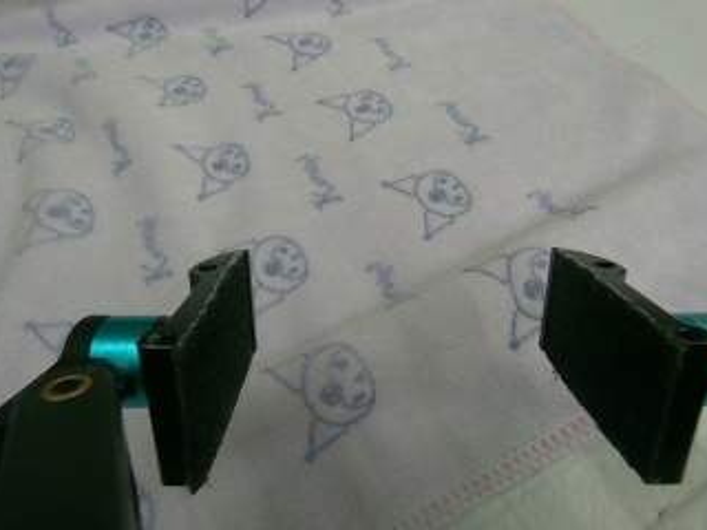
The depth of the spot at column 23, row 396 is 6.1 cm.
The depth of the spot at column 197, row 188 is 17.0 cm.
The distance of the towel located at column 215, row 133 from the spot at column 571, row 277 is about 14.4 cm.
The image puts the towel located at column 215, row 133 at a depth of 18.6 cm.
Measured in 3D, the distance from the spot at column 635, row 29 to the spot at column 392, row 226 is 15.6 cm.
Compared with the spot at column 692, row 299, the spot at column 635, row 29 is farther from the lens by 7.4 cm.
